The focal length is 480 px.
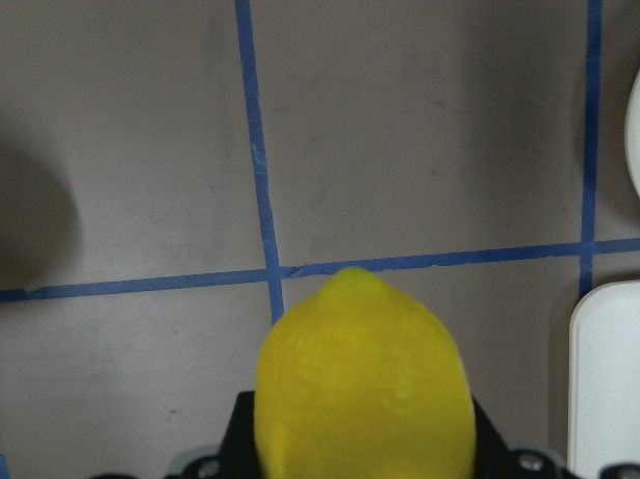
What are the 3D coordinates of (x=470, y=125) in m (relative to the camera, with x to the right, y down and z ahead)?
(0.106, -0.081, 0.342)

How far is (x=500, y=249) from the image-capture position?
0.362 metres

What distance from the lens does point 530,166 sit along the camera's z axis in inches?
13.72

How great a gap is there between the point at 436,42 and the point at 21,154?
0.301 metres

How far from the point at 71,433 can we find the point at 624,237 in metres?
0.462

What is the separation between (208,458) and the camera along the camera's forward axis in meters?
0.113

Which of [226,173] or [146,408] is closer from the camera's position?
[226,173]

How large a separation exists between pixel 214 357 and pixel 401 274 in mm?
159

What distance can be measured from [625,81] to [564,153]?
0.204ft

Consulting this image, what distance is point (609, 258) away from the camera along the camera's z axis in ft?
1.196

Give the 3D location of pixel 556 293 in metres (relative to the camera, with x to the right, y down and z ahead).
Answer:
(0.180, 0.041, 0.370)

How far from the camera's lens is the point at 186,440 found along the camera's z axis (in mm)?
396

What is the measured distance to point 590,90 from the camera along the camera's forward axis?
337 mm

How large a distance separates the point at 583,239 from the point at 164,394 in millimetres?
344

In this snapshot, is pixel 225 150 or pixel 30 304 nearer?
pixel 225 150

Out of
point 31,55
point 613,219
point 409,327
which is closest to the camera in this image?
point 409,327

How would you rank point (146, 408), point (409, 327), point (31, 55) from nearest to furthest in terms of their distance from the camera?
point (409, 327) → point (31, 55) → point (146, 408)

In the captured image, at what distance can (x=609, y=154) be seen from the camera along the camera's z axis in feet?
1.138

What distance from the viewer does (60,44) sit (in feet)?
1.071

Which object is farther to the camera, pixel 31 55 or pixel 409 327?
pixel 31 55

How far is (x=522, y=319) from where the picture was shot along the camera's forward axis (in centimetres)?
37.5

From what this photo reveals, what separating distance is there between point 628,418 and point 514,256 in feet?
0.568

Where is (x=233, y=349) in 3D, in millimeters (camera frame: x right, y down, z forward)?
(-68, 86, 378)
